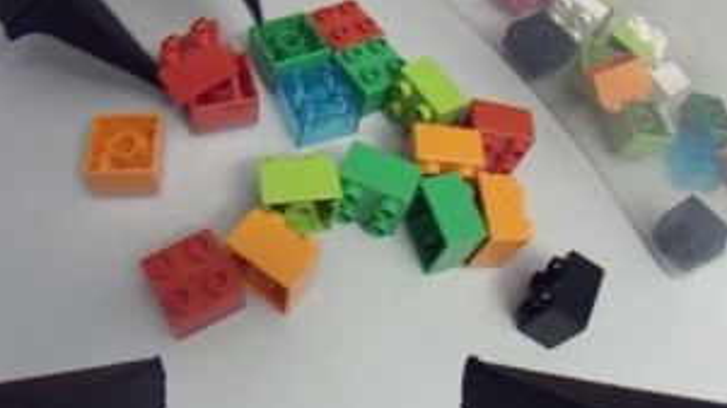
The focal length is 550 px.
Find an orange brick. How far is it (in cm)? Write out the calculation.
Position in the image: (276, 254)
Endpoints: (234, 227), (308, 285)
Size in pixels = √((308 - 234)² + (285 - 227)²) = 94 px
Physical size ≈ 3.5 cm
Depth = focal length · physical size / size in pixels = 550 · 3.5 / 94 = 20.5 cm
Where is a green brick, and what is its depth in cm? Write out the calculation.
Position in the image: (377, 175)
Endpoints: (361, 223), (387, 153)
Size in pixels = √((387 - 361)² + (223 - 153)²) = 75 px
Physical size ≈ 3.3 cm
Depth = focal length · physical size / size in pixels = 550 · 3.3 / 75 = 24.2 cm
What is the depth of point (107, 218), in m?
0.233
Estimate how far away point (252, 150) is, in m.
0.257
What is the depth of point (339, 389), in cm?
21.2
